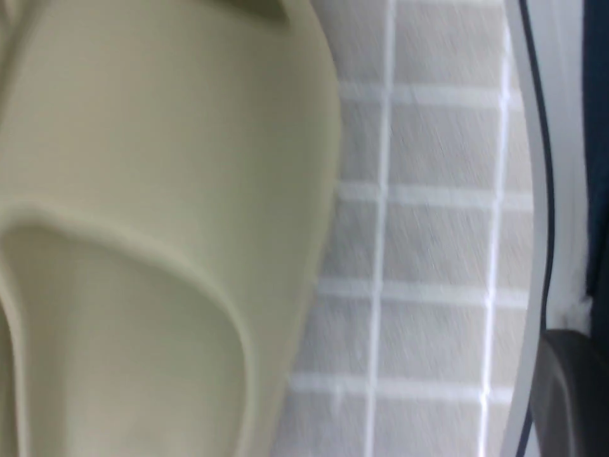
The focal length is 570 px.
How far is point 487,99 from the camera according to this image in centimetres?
23.5

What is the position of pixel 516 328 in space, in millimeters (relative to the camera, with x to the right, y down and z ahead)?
(90, 42, 237)

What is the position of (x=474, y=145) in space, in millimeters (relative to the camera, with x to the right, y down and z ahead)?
(71, -35, 237)

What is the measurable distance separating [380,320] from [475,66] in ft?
0.374

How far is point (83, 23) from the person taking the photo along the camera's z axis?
19.8 cm

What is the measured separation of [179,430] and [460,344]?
0.397ft

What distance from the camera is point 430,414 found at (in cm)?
24.3

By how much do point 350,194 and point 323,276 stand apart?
0.122ft

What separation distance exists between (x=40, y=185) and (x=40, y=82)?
0.116 feet

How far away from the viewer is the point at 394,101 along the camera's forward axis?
24.0 cm

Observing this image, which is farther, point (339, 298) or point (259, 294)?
point (339, 298)

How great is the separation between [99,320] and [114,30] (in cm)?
10.9

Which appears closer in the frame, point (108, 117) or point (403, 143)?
point (108, 117)

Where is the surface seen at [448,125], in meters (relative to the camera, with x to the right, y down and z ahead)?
(0.060, -0.043, 0.238)

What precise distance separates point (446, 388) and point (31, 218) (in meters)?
0.171

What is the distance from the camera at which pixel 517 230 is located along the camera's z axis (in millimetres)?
236

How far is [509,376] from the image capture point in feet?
0.783

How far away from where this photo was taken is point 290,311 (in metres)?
0.211

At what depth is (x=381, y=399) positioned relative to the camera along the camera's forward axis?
0.807 feet

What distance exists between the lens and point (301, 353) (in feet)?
0.821

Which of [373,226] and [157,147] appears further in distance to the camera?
[373,226]
